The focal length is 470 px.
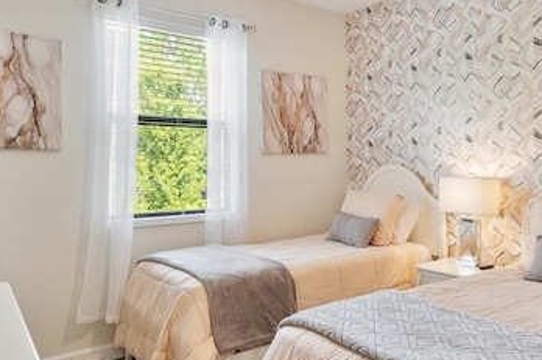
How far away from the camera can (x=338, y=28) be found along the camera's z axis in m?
4.35

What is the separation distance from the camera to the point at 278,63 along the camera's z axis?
13.1 ft

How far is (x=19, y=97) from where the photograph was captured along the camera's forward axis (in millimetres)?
3026

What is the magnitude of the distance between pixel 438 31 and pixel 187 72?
1.91 meters

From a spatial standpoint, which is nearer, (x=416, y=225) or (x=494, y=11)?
(x=494, y=11)

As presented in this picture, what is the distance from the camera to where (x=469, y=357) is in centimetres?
139

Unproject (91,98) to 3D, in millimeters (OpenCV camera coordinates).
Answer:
(-1113, -515, 3219)

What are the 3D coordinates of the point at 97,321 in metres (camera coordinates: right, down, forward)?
(-1.09, 0.92, 3.28)

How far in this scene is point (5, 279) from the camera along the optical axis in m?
3.01

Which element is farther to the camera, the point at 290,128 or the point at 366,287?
the point at 290,128

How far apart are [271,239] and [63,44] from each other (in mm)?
2020

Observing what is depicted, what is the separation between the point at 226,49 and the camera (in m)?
3.66

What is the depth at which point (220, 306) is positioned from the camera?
2455 mm

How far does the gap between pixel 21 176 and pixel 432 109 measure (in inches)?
110

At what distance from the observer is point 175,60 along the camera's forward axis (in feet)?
11.7

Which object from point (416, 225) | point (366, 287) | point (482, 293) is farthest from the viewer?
point (416, 225)

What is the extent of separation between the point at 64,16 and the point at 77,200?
3.75 feet

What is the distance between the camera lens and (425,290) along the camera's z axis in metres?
2.16

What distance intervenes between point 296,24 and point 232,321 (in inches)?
105

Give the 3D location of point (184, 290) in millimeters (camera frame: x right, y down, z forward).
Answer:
(-420, 560, 2493)

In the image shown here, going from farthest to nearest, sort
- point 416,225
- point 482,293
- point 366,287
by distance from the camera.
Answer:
point 416,225 > point 366,287 > point 482,293

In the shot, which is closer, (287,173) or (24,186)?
(24,186)

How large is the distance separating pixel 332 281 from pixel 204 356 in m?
0.89
